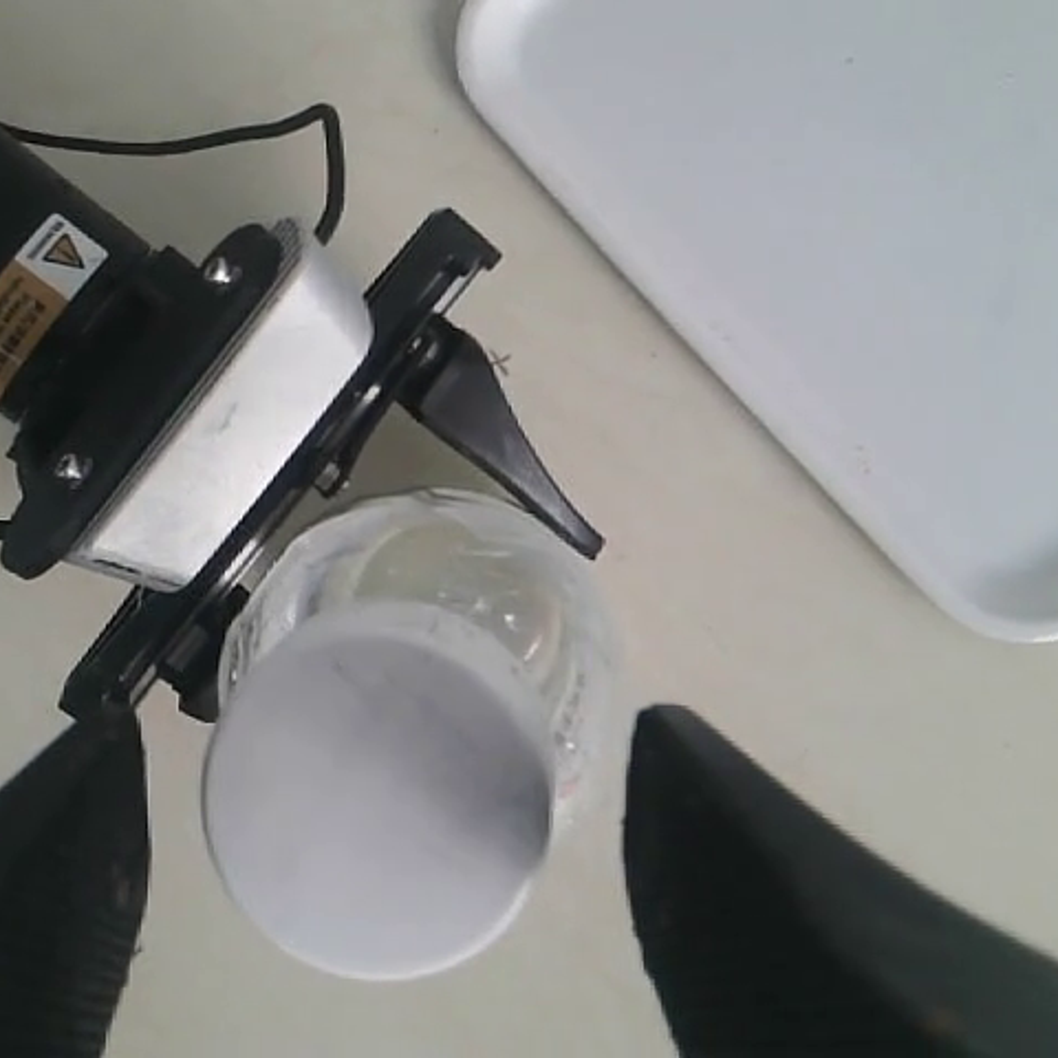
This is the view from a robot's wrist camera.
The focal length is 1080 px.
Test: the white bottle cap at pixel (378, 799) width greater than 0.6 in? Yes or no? Yes.
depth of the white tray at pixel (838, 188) 13.0 in.
